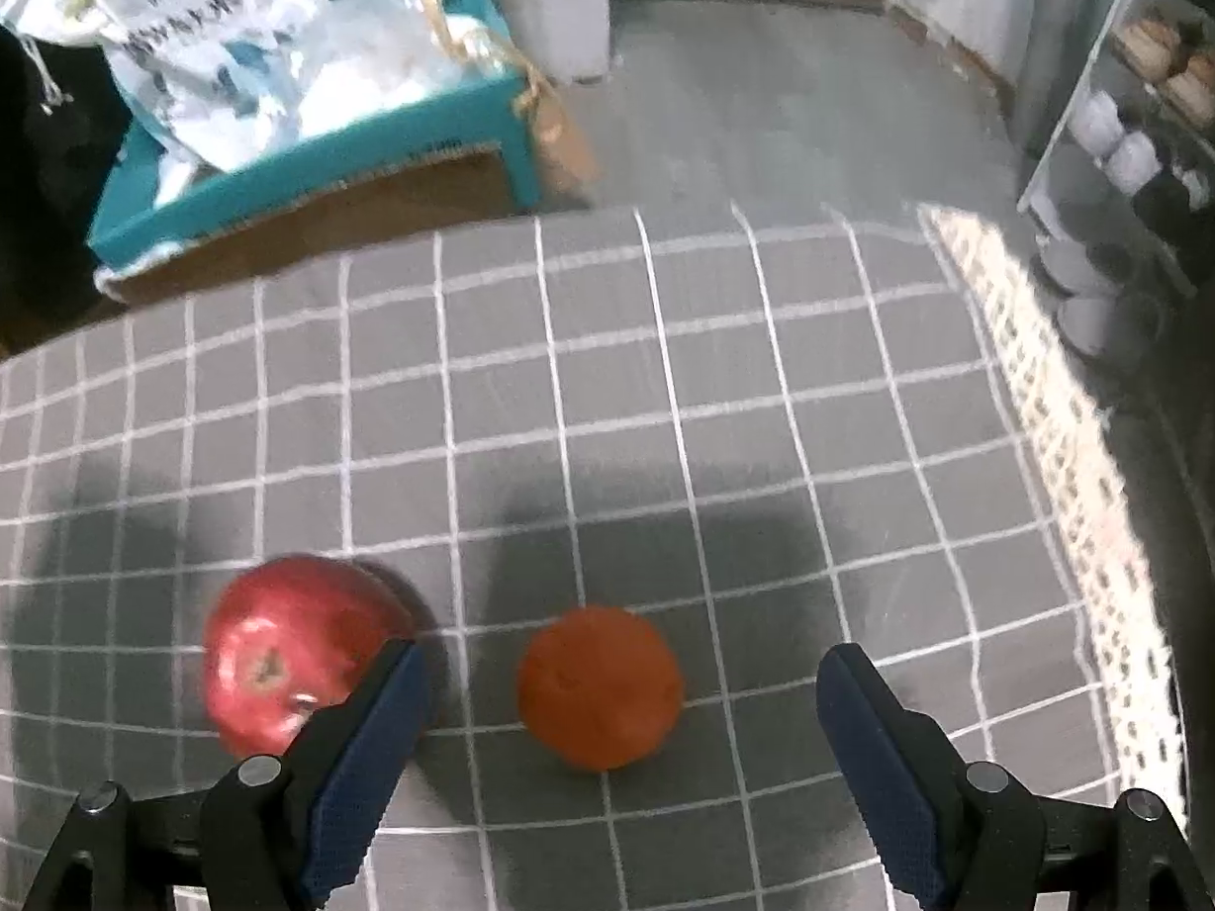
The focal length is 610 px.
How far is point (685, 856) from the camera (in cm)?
15.8
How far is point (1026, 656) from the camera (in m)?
0.159
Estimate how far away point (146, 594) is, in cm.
19.3
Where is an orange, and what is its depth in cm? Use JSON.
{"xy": [598, 677], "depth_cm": 14.6}
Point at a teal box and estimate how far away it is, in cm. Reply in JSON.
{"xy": [477, 115], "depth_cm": 34.6}
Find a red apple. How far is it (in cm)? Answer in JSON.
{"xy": [296, 628], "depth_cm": 13.6}
